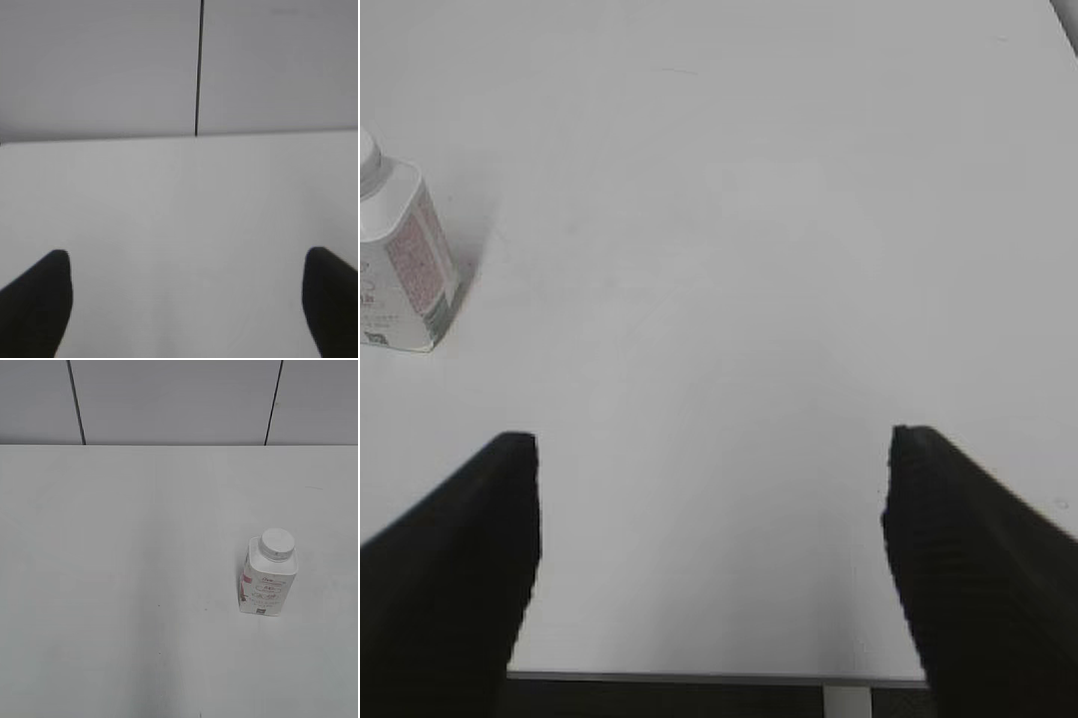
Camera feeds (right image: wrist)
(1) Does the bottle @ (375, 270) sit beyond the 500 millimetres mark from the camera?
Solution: no
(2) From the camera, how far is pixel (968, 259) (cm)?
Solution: 47.2 centimetres
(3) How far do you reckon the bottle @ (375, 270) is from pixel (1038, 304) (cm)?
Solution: 37.7 centimetres
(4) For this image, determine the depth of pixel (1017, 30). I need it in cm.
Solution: 61.6 centimetres
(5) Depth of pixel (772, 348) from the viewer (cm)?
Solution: 42.8 centimetres
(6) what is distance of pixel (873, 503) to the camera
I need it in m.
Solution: 0.378 metres
